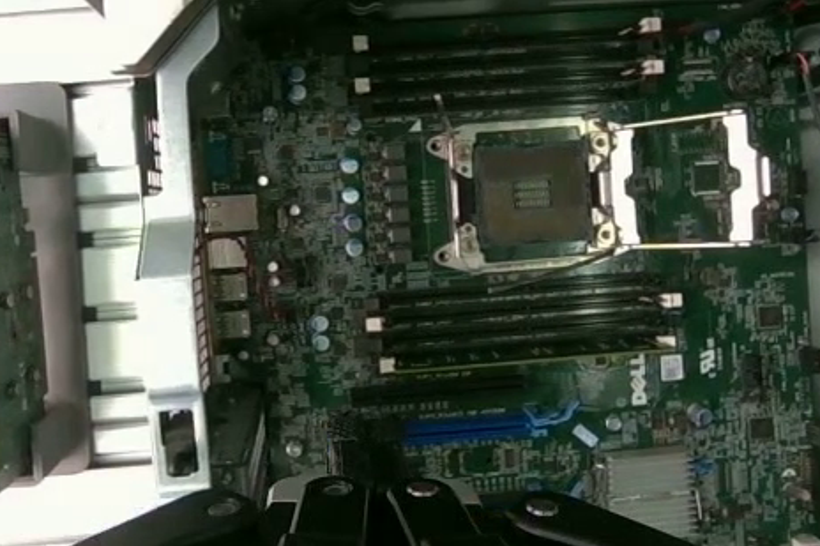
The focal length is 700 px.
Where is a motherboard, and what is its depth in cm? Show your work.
Location: (506, 262)
Edge pixels: (494, 17), (516, 490)
Size in the image = √((516 − 494)² + (490 − 17)²) = 474 px
Real size ≈ 24.2 cm
Distance = focal length × real size / size in the image = 700 × 24.2 / 474 = 35.7 cm
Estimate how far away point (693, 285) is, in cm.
35.6
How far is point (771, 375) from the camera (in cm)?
35.9
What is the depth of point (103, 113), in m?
0.37
